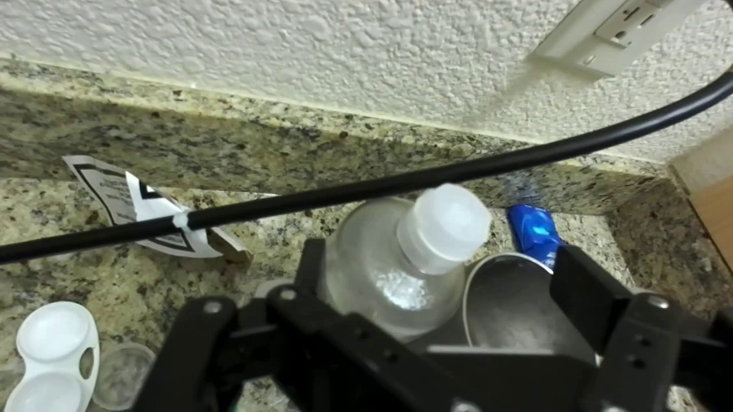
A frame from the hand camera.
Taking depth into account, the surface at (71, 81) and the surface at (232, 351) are 17.3 centimeters apart.
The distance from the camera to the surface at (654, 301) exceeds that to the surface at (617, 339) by 2.4 centimeters.
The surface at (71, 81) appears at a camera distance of 20.1 centimeters.
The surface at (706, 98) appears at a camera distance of 15.7 centimeters.
